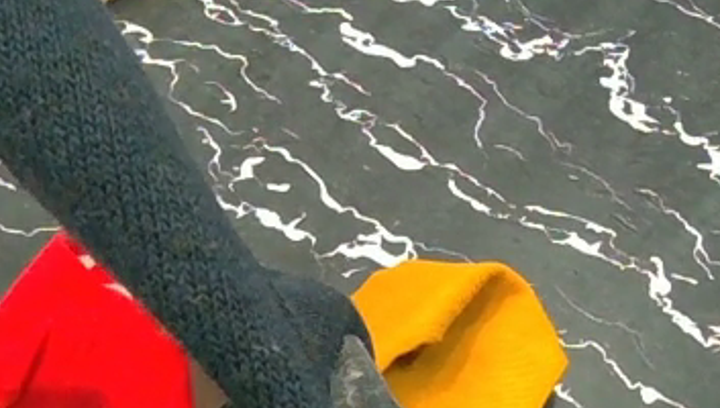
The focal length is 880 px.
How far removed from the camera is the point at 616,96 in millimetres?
482

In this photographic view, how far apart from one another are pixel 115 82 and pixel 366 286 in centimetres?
33.0

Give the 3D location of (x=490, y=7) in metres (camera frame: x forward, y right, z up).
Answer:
(0.526, 0.076, 0.115)

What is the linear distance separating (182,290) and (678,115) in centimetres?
43.2

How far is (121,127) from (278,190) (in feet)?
1.209

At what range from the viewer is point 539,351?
0.358m

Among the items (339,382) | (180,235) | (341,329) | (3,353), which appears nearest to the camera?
(180,235)

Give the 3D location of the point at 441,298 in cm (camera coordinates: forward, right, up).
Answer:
(35.3, 3.2, -3.8)

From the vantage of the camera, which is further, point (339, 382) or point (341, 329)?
point (341, 329)

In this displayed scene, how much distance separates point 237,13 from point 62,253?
0.711ft

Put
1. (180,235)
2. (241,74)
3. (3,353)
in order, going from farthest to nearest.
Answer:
1. (241,74)
2. (3,353)
3. (180,235)

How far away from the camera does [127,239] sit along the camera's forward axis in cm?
8.2

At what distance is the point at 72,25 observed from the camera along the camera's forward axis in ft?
0.250

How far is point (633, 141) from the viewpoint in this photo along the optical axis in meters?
0.462

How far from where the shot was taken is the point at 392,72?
49.5 cm

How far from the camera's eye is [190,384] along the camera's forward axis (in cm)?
34.2

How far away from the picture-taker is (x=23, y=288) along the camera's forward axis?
35.5 centimetres

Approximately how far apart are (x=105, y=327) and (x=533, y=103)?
10.17 inches

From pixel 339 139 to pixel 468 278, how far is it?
0.440ft

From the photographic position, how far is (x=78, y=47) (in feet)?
0.251

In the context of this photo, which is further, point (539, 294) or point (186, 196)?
point (539, 294)

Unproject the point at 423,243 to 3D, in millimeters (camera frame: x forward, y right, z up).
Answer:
(426, 30, -20)
